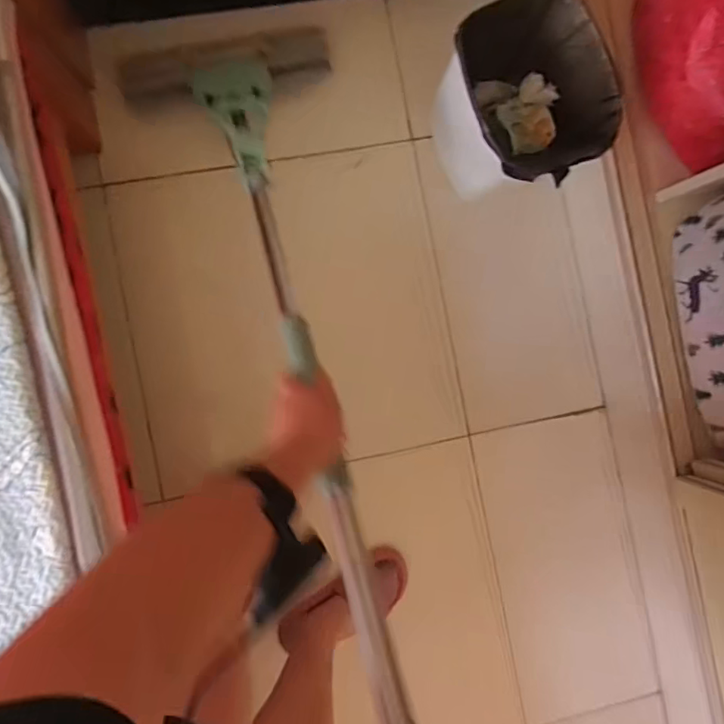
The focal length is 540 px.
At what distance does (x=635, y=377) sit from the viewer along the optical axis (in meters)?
0.979

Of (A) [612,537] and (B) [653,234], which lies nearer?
(B) [653,234]

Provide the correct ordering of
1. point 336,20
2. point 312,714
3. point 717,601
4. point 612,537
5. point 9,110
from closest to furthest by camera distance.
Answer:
point 9,110
point 312,714
point 717,601
point 336,20
point 612,537

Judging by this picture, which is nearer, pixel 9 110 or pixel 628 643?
pixel 9 110

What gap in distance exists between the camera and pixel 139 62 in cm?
92.9

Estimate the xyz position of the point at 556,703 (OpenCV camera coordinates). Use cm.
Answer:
(44.0, 77.1, 126.9)

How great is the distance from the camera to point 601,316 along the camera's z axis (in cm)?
103.6

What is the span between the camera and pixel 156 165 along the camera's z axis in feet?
3.246

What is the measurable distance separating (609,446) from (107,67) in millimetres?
1150

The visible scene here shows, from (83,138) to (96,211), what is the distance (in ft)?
0.406

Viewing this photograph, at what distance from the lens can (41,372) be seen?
2.121 feet

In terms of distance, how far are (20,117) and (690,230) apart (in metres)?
0.997

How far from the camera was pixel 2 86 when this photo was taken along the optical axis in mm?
632

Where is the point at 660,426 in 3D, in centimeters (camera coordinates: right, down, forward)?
(51.5, 10.9, 95.0)

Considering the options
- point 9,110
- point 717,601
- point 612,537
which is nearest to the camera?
point 9,110

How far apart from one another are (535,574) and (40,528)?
3.400 ft

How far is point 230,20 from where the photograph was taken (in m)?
0.965

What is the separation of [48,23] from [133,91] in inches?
6.01

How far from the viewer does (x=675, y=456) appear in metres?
0.941

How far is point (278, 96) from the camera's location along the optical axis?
1007 mm

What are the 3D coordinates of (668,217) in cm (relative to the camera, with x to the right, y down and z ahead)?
(52.0, -24.6, 91.9)

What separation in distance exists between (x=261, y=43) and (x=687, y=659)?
1347mm
